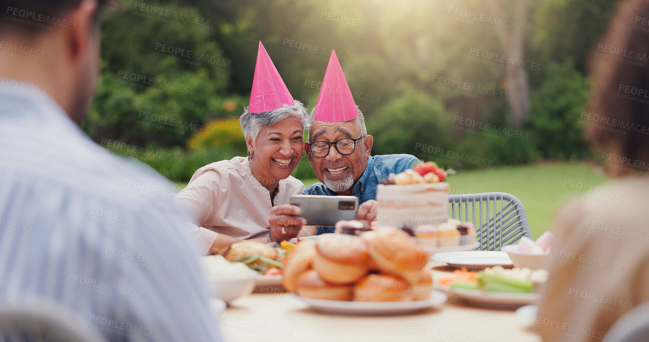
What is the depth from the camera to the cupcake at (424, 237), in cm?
206.8
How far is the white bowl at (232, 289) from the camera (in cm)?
165.5
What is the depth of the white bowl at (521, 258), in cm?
190.5
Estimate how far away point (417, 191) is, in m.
2.109
